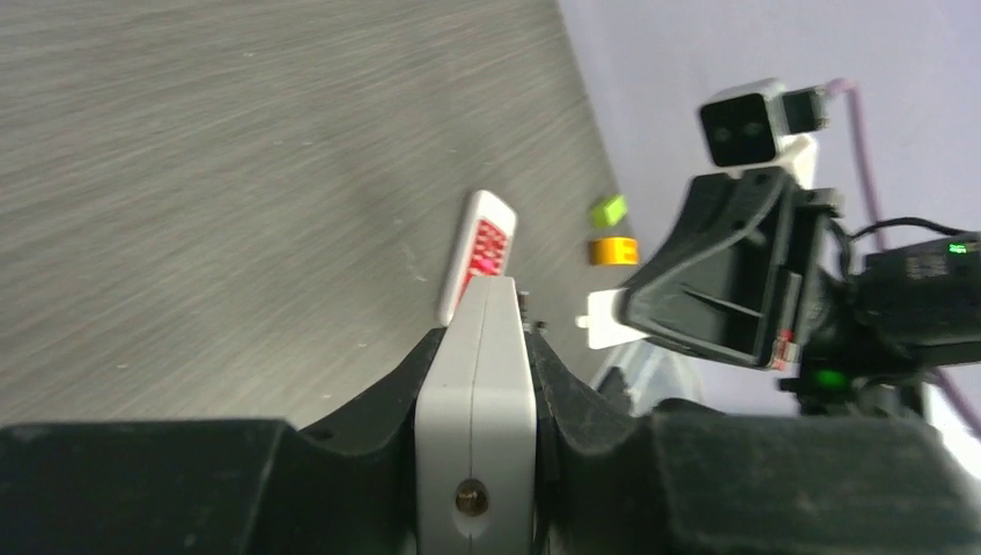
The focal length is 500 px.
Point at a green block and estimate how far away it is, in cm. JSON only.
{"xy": [607, 213], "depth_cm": 62.5}
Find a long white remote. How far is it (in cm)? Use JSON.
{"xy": [485, 239], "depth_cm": 45.8}
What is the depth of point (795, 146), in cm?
27.9
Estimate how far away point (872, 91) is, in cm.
51.9
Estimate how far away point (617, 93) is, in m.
0.654
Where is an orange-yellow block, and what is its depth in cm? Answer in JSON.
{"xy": [614, 251], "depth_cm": 61.1}
